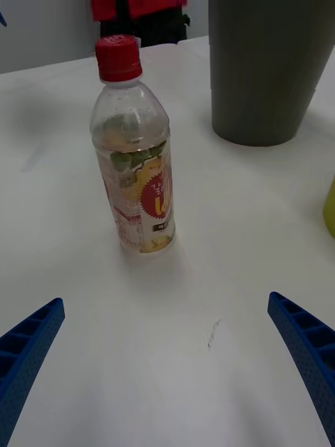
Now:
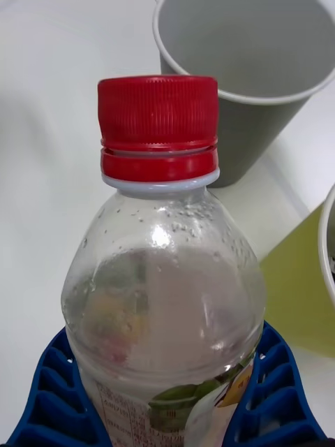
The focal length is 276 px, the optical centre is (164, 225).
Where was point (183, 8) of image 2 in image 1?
out of view
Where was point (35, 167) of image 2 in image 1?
[88, 135]
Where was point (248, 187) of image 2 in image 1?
[297, 144]
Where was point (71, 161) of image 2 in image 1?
hidden
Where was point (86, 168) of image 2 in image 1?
hidden
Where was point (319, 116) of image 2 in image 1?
out of view
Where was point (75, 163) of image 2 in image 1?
hidden
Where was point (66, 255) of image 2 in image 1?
hidden
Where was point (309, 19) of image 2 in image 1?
out of view
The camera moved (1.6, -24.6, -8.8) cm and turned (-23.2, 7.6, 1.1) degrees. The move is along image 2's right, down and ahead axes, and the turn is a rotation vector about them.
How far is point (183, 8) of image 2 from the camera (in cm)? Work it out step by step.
Same point in image 1: out of view, so can't triangulate
Estimated depth ~ 33.5 cm
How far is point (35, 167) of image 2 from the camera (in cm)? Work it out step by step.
Same point in image 1: (88, 135)
Lens distortion: small
Without the rotation = (88, 135) rotated by (23.2, -7.6, -1.1) degrees = (15, -26)
Shift in y = -26 - 167 = -193 px
Pixels from centre = -26 - 225 = -251 px
Depth = (focal length * move down - pixels from centre * move ahead) / shift = (276 * (-24.6) - (-251) * (-8.8)) / (-193) = (-6789.6 - 2208.8) / (-193) = -8998.4 / (-193) = 46.6 cm
